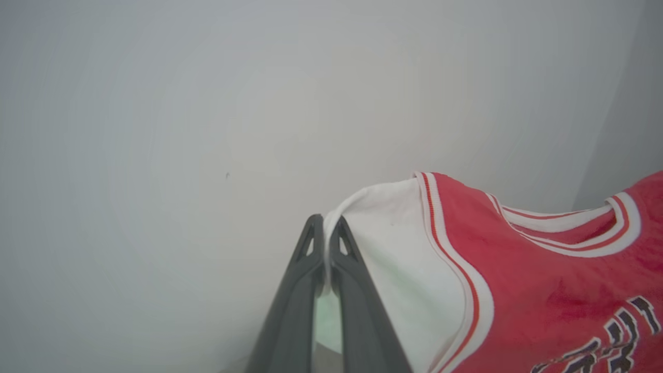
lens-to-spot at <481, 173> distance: 0.494 meters
